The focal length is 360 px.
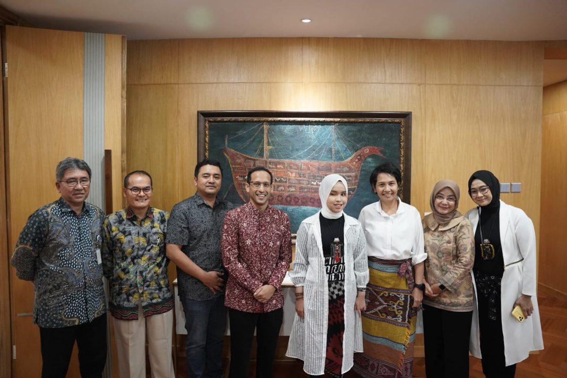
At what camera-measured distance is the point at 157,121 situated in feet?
11.0

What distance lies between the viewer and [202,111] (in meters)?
3.29

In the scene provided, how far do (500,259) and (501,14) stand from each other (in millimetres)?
1893

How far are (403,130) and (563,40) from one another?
1696 millimetres

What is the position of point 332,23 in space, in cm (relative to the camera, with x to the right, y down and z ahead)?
(41, -137, 299)

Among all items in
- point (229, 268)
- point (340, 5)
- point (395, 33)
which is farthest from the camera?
point (395, 33)

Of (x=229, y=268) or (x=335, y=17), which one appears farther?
(x=335, y=17)

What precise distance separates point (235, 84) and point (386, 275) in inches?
83.1

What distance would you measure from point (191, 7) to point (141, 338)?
236cm

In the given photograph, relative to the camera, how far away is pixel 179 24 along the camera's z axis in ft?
9.86

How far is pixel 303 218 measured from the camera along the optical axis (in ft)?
11.0

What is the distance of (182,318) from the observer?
9.10 feet

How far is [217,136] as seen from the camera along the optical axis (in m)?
3.30

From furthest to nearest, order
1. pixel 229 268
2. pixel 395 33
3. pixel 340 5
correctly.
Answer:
pixel 395 33
pixel 340 5
pixel 229 268

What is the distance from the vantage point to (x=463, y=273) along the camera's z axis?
2.37 m

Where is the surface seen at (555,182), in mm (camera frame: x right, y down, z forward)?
(3818, -93, 5086)

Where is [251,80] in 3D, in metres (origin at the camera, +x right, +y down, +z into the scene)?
(-0.29, -1.00, 3.33)

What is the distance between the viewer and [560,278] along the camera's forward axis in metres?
4.97

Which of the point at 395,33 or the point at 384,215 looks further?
the point at 395,33

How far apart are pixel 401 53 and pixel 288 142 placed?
1.33 meters

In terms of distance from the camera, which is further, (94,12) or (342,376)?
(94,12)

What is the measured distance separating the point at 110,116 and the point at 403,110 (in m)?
2.54

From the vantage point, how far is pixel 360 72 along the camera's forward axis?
11.0ft
